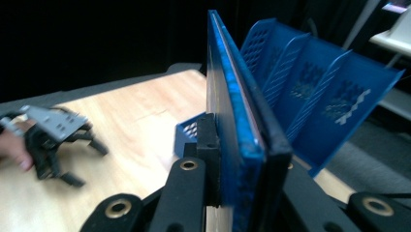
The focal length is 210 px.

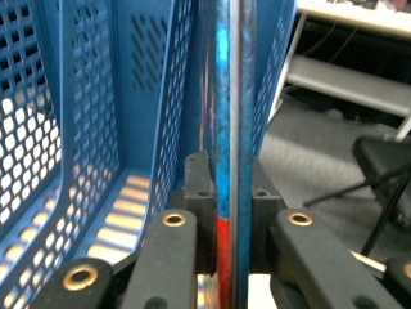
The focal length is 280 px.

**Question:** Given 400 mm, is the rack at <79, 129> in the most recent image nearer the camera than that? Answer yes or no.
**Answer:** Yes.

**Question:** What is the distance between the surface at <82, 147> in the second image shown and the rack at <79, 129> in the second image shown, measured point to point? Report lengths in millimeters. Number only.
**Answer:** 23

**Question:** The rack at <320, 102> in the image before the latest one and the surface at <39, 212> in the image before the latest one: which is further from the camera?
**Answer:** rack at <320, 102> in the image before the latest one

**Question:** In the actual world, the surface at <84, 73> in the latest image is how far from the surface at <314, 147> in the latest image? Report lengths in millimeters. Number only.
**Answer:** 1602

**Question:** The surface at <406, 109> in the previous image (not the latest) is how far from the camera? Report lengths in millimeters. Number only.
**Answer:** 1530

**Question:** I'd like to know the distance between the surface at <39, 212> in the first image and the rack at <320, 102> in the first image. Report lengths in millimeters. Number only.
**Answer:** 574

